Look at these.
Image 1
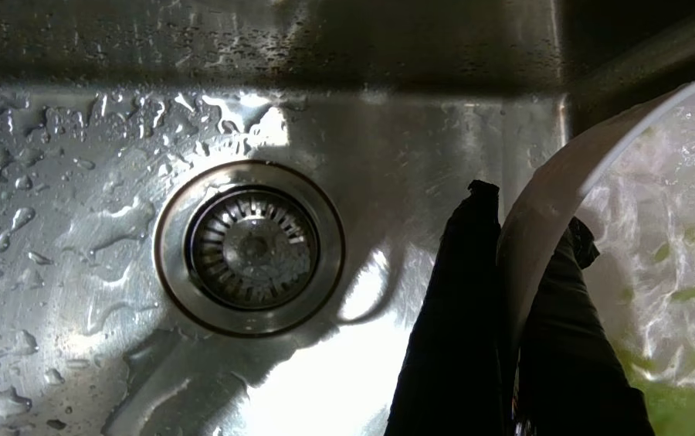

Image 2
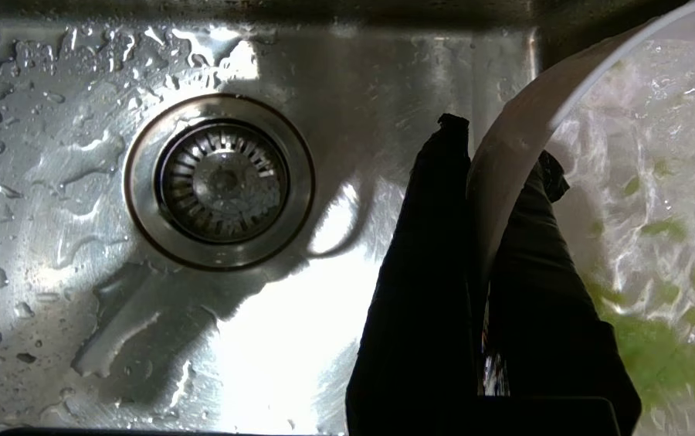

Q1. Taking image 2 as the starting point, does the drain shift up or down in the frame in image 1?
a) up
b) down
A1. b) down

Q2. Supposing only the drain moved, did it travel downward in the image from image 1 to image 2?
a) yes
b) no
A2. b) no

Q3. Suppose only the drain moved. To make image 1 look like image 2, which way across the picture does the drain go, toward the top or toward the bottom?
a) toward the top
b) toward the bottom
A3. a) toward the top

